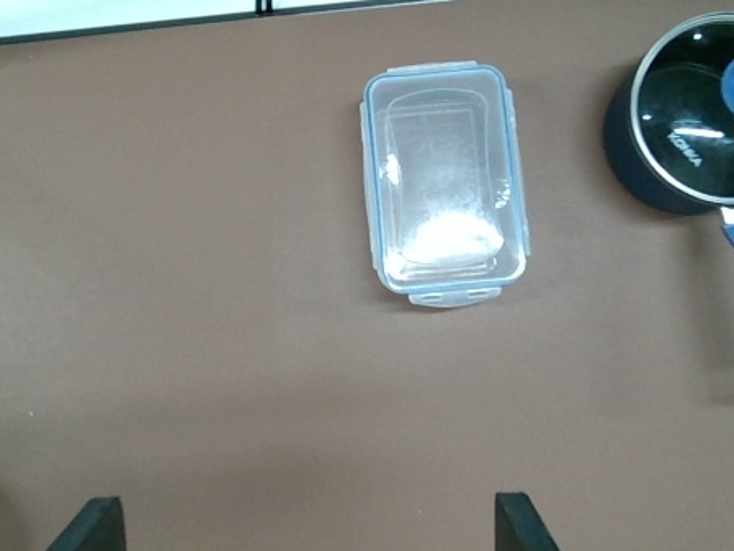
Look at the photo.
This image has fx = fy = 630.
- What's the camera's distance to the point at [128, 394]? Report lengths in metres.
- It's 0.629 m away.
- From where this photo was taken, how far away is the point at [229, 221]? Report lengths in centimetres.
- Roughly 63.5 cm.
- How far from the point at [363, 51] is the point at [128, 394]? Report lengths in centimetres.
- Around 42.0 cm, point to point.
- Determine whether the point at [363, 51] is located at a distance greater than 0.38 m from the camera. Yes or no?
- Yes
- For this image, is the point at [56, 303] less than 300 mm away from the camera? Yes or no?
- No
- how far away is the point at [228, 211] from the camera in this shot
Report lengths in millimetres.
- Approximately 636 mm.
